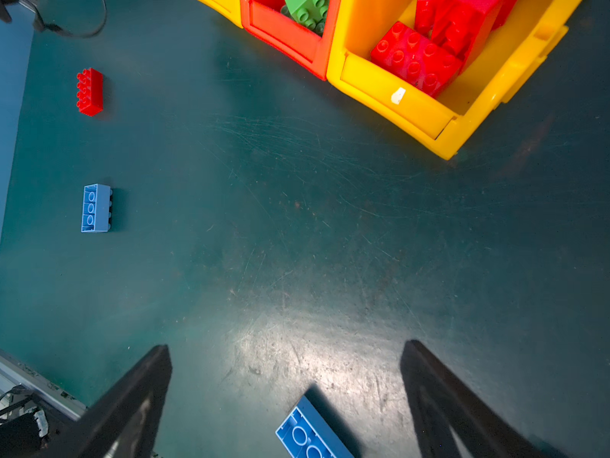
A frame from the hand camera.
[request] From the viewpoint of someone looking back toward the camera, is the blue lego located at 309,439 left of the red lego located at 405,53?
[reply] no
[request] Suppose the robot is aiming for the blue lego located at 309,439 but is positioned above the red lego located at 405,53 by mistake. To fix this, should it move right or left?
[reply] left
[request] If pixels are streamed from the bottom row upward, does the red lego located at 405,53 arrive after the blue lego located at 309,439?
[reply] yes
